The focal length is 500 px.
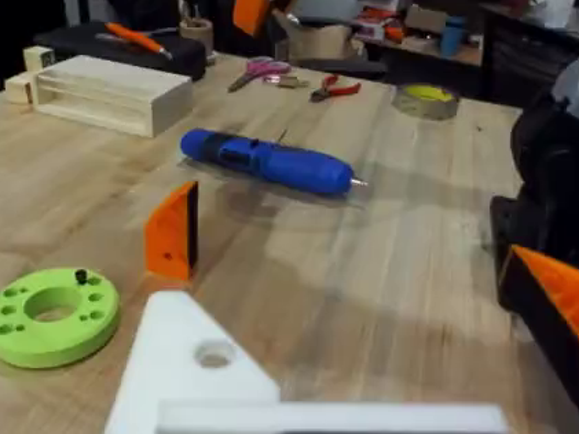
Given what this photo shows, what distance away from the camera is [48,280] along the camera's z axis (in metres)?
0.373

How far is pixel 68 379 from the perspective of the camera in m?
0.326

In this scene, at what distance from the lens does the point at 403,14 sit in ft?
6.688

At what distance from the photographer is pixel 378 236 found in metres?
0.510

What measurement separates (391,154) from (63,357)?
491 millimetres

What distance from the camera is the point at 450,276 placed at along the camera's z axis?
18.39 inches

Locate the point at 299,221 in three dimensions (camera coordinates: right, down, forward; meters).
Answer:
(0.010, 0.005, 0.517)

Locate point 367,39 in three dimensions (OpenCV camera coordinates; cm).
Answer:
(29.1, -66.1, 187.8)

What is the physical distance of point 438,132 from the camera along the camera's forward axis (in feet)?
2.522

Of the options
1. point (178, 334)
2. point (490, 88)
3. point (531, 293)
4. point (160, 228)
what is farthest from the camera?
point (490, 88)

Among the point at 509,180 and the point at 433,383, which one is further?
the point at 509,180

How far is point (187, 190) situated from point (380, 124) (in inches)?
17.92

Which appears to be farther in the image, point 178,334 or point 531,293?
point 531,293

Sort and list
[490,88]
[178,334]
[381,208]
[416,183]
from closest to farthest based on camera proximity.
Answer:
[178,334] → [381,208] → [416,183] → [490,88]

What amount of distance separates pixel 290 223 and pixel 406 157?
0.796 feet

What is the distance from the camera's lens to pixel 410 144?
0.717 metres

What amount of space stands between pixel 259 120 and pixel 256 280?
0.370 meters

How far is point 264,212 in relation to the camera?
20.78 inches

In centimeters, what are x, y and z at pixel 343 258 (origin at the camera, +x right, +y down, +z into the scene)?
(5.0, 4.0, 47.2)

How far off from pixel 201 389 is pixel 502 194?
1.887 feet

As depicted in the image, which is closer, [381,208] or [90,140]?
[381,208]

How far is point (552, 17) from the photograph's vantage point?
197.4 centimetres

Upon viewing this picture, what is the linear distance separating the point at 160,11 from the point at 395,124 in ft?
3.659
